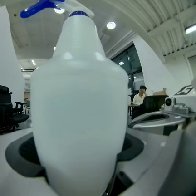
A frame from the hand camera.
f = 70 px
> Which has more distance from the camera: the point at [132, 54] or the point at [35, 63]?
The point at [35, 63] is the farther one.
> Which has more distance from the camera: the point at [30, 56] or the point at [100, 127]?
The point at [30, 56] is the farther one.
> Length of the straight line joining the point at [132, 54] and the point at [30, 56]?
Close to 865 centimeters.
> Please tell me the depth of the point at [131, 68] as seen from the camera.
437 centimeters.
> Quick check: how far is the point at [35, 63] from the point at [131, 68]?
Looks like 899 centimeters.
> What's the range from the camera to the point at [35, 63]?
Estimated at 486 centimeters.
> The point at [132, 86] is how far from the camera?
That's 434 centimeters.
